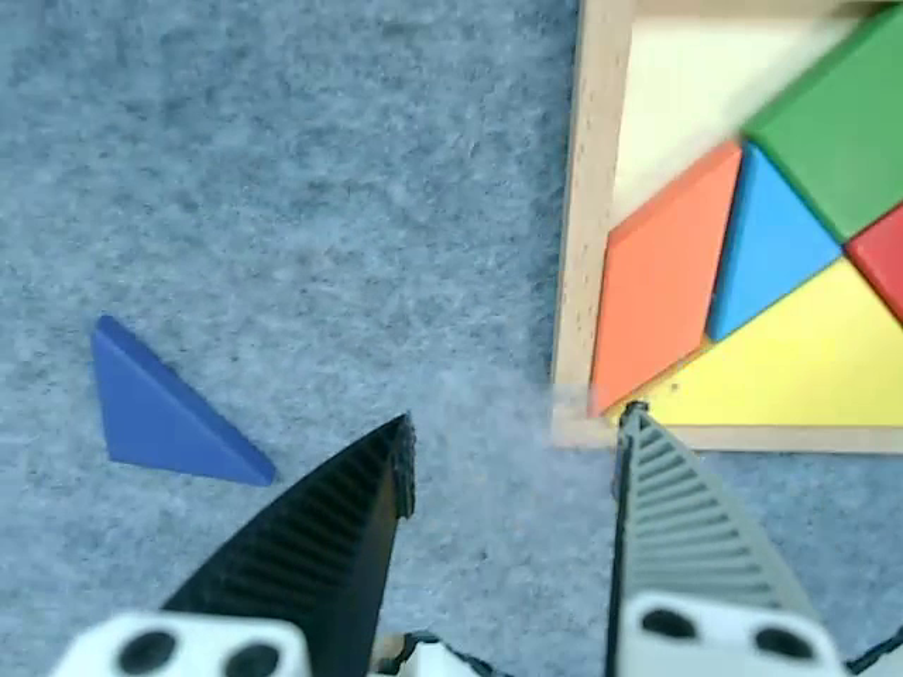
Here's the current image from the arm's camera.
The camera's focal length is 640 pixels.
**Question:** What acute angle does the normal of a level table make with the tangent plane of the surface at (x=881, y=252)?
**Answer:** 87°

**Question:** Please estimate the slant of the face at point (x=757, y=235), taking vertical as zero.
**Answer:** 89°

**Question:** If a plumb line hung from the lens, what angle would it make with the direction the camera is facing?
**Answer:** 29°

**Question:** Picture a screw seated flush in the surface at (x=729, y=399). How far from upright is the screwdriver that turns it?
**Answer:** 3°

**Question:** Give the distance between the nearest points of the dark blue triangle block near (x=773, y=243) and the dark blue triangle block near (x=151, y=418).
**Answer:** 128 mm

